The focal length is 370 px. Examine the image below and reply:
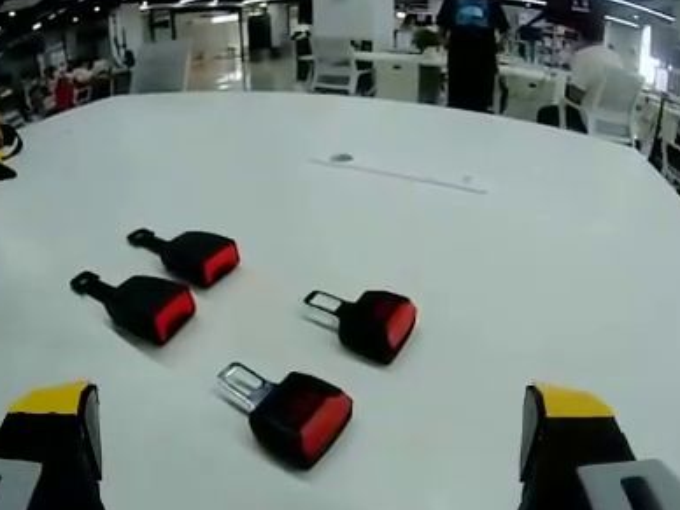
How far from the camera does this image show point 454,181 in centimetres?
57.8

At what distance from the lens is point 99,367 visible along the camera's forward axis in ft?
0.82

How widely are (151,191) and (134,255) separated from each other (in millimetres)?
196

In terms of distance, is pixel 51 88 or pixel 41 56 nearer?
pixel 51 88

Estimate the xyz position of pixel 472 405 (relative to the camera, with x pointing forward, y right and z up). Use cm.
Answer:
(24.0, 9.7, -10.9)

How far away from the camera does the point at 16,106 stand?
3359mm

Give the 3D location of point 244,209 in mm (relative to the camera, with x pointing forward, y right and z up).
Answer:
(491, -130, 62)

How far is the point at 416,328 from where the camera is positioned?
0.31m

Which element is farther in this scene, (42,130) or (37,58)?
(37,58)

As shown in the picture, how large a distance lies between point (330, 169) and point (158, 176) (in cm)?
31.5

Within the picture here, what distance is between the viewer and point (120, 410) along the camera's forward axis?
22.0 cm

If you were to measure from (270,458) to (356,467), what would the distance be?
5.4 centimetres

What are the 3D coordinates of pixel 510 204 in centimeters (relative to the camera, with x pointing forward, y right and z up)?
(51.0, 25.7, 7.1)

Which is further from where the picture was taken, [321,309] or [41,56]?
[41,56]

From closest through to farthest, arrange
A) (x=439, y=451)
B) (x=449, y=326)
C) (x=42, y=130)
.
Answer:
(x=439, y=451), (x=449, y=326), (x=42, y=130)

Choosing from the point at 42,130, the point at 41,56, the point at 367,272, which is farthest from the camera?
the point at 41,56

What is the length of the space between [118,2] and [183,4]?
128.0cm

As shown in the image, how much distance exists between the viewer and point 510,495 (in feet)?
0.58

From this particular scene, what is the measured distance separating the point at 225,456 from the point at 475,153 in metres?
0.69

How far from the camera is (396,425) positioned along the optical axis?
230 millimetres

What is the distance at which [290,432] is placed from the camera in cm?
19.2

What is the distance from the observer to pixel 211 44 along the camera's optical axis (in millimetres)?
5102

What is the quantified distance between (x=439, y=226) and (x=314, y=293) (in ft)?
0.65
